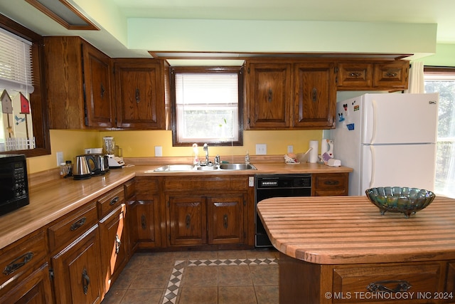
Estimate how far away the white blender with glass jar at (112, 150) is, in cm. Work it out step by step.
Opposite edges: (107, 136), (117, 167)
Actual size ≈ 38.1 cm
Size in pixels = √((117 - 107)² + (167 - 136)²) = 33 px
Focal length ≈ 230 px
Distance = focal length · actual size / size in pixels = 230 · 38.1 / 33 = 265.5 cm
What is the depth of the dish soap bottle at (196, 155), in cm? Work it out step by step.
Opposite edges: (195, 143), (196, 164)
Actual size ≈ 26.8 cm
Size in pixels = √((196 - 195)² + (164 - 143)²) = 21 px
Distance = focal length · actual size / size in pixels = 230 · 26.8 / 21 = 293.5 cm
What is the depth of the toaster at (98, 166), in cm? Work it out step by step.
Opposite edges: (84, 154), (108, 170)
Actual size ≈ 27.0 cm
Size in pixels = √((108 - 84)² + (170 - 154)²) = 29 px
Distance = focal length · actual size / size in pixels = 230 · 27.0 / 29 = 214.1 cm
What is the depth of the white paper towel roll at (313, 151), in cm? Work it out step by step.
Opposite edges: (313, 140), (312, 163)
Actual size ≈ 28.5 cm
Size in pixels = √((313 - 312)² + (163 - 140)²) = 23 px
Distance = focal length · actual size / size in pixels = 230 · 28.5 / 23 = 285.0 cm
